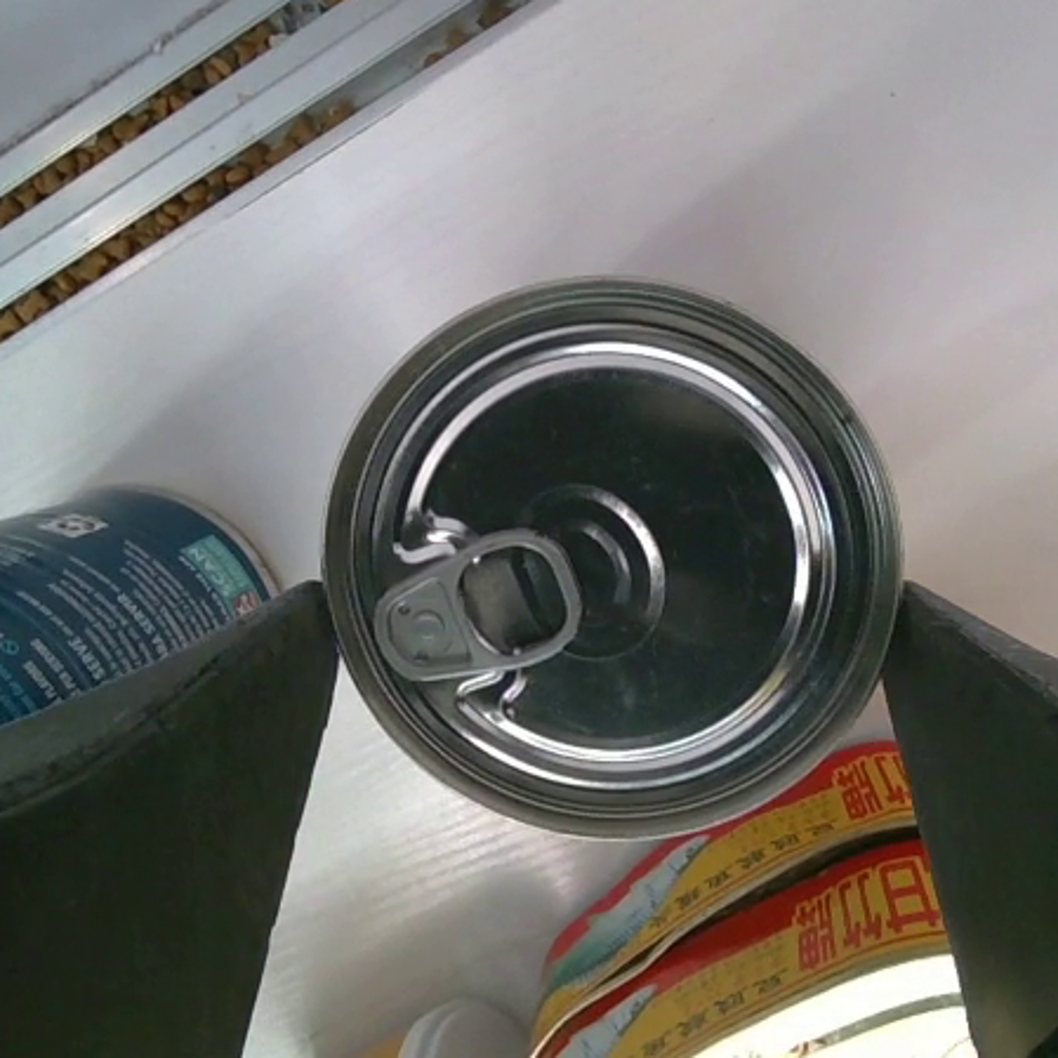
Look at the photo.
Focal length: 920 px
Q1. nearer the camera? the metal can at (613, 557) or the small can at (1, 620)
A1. the metal can

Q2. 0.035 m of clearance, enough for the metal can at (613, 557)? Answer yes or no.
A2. no

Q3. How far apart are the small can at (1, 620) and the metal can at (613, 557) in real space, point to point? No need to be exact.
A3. 12 cm

